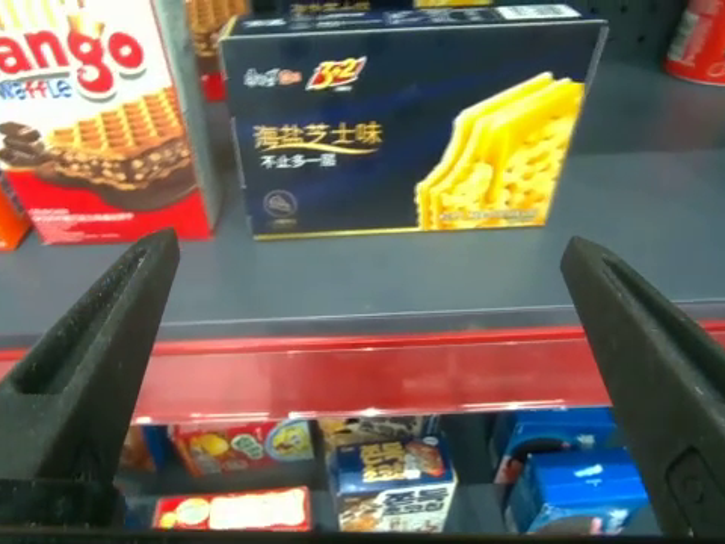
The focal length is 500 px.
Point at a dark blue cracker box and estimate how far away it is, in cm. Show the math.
Position in the image: (407, 108)
Edge pixels: (233, 128), (577, 113)
Apparent span = √((577 − 233)² + (128 − 113)²) = 344 px
Real span ≈ 14.7 cm
Distance = focal length × real span ÷ apparent span = 500 × 14.7 ÷ 344 = 21.4 cm
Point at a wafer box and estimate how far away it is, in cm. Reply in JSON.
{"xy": [56, 68], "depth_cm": 18.7}
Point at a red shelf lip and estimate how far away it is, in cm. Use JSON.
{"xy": [503, 369], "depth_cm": 21.3}
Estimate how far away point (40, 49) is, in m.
0.183
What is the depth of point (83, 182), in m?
0.216
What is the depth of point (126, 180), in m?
0.216
